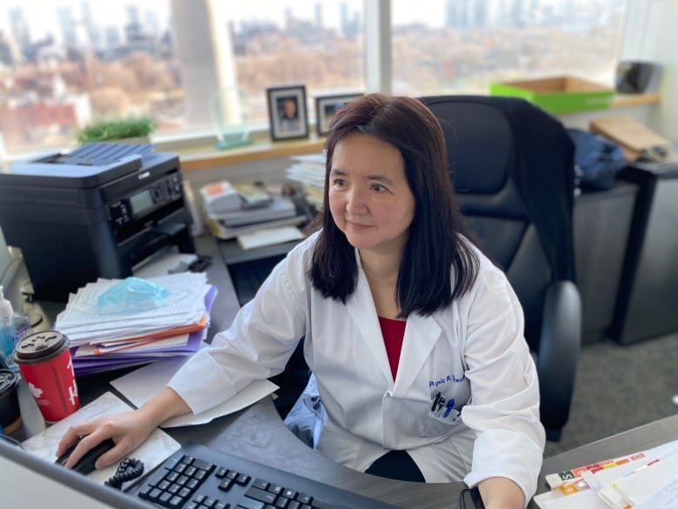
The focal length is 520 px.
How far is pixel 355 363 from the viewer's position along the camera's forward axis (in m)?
1.00

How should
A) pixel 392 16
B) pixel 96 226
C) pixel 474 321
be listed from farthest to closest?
1. pixel 392 16
2. pixel 96 226
3. pixel 474 321

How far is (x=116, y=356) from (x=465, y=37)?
2.05 meters

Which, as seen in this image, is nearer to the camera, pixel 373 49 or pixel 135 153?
pixel 135 153

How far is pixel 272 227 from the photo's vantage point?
166cm

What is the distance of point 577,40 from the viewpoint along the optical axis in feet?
8.35

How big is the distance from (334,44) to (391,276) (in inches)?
58.3

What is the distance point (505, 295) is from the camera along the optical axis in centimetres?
93

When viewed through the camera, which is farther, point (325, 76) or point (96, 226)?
point (325, 76)

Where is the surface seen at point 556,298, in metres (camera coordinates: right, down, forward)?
(0.51, 0.10, 1.22)

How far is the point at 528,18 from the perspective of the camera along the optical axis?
7.90 feet

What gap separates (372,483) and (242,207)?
110 cm

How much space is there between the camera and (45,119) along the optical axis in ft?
6.16

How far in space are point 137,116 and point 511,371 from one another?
1571mm

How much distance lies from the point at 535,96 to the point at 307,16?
99cm

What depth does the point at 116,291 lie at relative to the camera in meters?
1.07

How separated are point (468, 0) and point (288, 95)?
958 mm

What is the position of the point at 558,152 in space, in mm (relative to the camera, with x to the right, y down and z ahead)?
(529, -245, 1248)

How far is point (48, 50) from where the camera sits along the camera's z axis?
1805 mm

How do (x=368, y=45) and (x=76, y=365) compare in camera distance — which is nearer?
(x=76, y=365)

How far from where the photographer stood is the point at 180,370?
93 cm

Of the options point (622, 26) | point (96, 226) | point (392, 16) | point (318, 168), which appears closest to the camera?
point (96, 226)

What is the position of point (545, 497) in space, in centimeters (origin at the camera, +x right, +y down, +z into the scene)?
(28, 33, 71)
